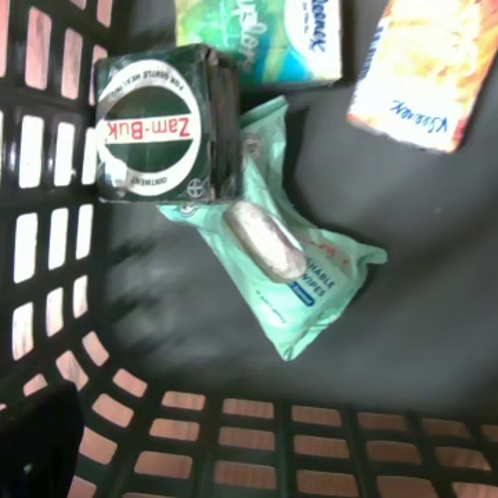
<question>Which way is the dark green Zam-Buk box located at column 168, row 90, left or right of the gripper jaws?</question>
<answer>Left</answer>
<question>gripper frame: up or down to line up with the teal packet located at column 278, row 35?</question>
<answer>Up</answer>
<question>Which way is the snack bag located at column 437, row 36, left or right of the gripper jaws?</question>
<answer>Right</answer>
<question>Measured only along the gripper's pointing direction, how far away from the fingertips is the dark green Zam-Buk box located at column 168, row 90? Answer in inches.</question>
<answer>About 4.7 inches</answer>
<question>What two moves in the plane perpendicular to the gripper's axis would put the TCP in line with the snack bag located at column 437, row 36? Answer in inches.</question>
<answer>2.6 inches right, then 2.7 inches up</answer>
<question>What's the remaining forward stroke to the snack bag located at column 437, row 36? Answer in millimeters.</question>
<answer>About 152 millimeters</answer>
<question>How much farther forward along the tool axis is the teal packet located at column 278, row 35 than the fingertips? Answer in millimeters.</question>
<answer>About 149 millimeters</answer>
